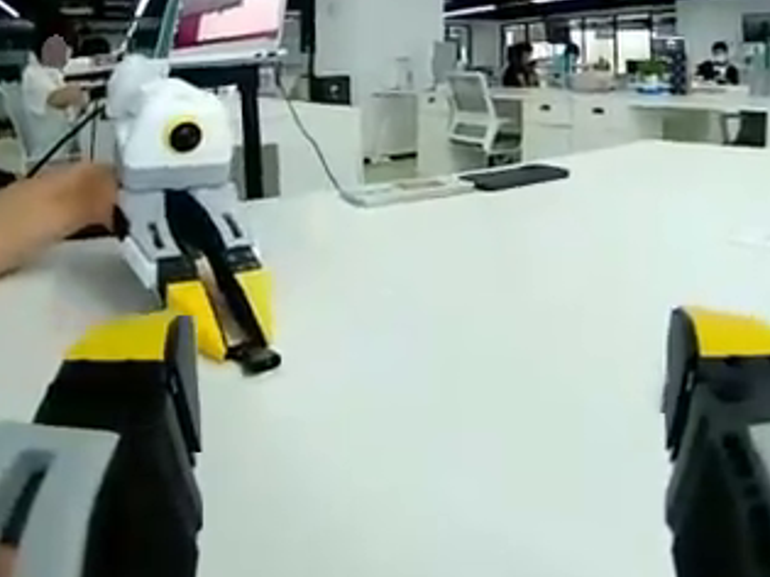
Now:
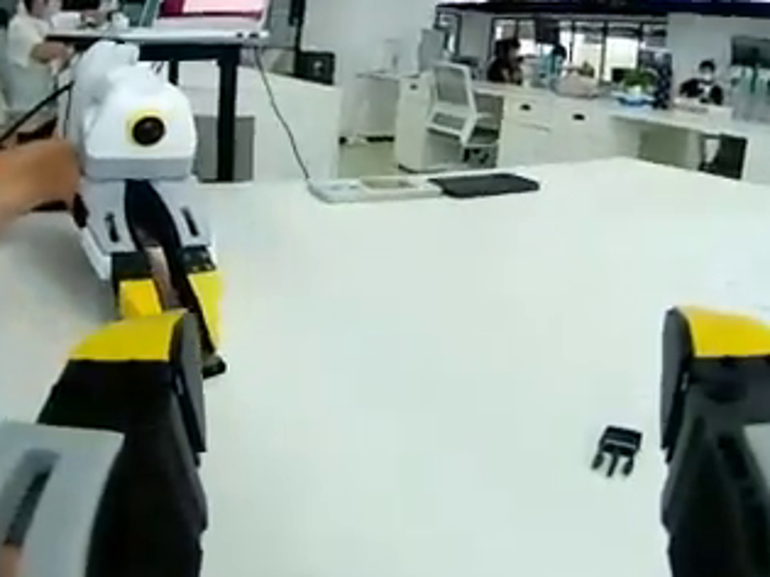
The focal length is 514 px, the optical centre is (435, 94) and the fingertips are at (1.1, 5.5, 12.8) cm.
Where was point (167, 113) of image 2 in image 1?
[203, 118]
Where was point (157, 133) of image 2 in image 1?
[194, 138]
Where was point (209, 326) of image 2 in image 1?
[259, 321]
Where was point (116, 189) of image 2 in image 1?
[156, 199]
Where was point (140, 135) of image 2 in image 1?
[177, 142]
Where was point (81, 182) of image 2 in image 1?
[120, 194]
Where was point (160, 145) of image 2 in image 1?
[197, 151]
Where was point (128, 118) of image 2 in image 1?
[164, 125]
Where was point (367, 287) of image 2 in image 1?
[411, 275]
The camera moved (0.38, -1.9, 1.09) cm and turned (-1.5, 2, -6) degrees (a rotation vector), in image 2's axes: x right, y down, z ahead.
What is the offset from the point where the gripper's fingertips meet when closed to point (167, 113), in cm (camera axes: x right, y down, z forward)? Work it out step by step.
In image 1: (203, 118)
Lens distortion: too large to triangulate
Depth by eye ≈ 27.5 cm
Right of the camera ≈ -15.9 cm
Down from the camera ≈ 1.1 cm
Offset = (right, down, depth) - fingertips = (-15.9, 1.1, 27.5) - (1.1, 5.5, 12.8) = (-17.0, -4.4, 14.7) cm
Is that point where the fingertips would close? no
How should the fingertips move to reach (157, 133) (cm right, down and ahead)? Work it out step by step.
In image 1: (194, 138)
Lens distortion: too large to triangulate
Depth by eye ≈ 27.4 cm
Right of the camera ≈ -16.5 cm
Down from the camera ≈ 2.3 cm
Offset = (right, down, depth) - fingertips = (-16.5, 2.3, 27.4) - (1.1, 5.5, 12.8) = (-17.6, -3.2, 14.6) cm
Is that point where the fingertips would close? no
